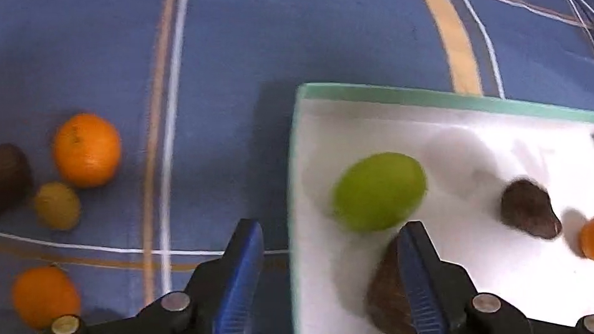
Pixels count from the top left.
Q: A person stands in front of the camera, facing it. Which of their hands, left or right, is farther from the dark wrinkled avocado seen at (526,208)?
A: right
Q: From the camera's view, is it untrue that the green fruit seen at (380,191) is not to the right of the dark wrinkled avocado seen at (526,208)?
A: no
Q: Which is safer from a crop that removes the bottom part of the photo, the dark fruit seen at (387,306) or the green fruit seen at (380,191)?
A: the green fruit
Q: If an object sitting exactly at the photo's centre swapped places with the dark fruit seen at (387,306), which way would that object move, left or right?
A: right
Q: If an object at the centre and the dark fruit seen at (387,306) were listed from left to right, would the dark fruit seen at (387,306) be listed after or before the centre object?
A: after
